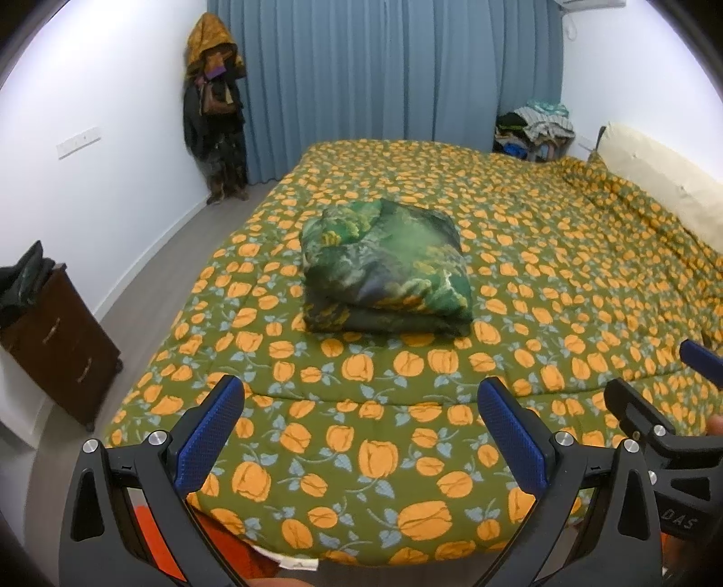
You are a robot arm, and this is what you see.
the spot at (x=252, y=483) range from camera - 0.218 metres
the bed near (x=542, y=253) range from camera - 0.576 metres
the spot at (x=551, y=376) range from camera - 0.302 metres
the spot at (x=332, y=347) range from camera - 0.360 metres
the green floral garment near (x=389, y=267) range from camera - 0.346 metres
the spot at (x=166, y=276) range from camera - 1.471 metres
